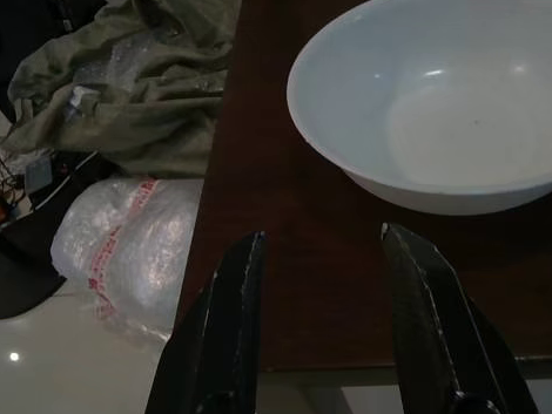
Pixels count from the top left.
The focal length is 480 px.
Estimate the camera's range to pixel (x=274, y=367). Roughly 8.1 inches from the viewpoint.
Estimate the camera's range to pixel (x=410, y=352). Roughly 3.4 inches from the viewpoint.
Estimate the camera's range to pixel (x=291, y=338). Roughly 8.4 inches from the viewpoint.
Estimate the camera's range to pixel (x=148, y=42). Roughly 38.5 inches from the viewpoint.
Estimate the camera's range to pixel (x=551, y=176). Roughly 6.8 inches from the viewpoint.
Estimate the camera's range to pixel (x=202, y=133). Roughly 34.1 inches from the viewpoint.
